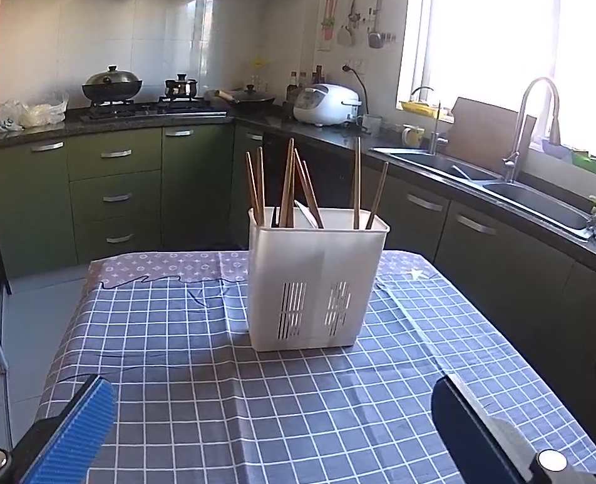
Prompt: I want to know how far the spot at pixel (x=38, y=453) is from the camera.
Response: 6 centimetres

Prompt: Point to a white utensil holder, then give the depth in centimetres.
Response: (x=317, y=283), 41 centimetres

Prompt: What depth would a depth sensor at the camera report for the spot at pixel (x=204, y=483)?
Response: 27 centimetres

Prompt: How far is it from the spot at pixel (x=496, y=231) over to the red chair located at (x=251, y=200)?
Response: I can't spot any red chair.

